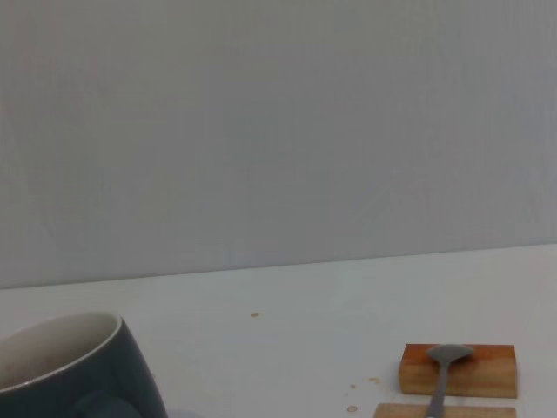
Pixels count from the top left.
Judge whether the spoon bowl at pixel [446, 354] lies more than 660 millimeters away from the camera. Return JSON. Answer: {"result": false}
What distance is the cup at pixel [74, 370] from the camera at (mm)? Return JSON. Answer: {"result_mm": 221}
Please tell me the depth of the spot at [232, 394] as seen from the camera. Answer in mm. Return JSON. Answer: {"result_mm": 347}
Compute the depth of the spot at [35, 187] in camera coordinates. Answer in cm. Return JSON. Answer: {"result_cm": 62.4}
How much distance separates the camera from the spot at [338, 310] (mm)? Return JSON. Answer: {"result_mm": 437}
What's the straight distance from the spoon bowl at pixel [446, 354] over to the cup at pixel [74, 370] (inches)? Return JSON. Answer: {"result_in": 7.6}
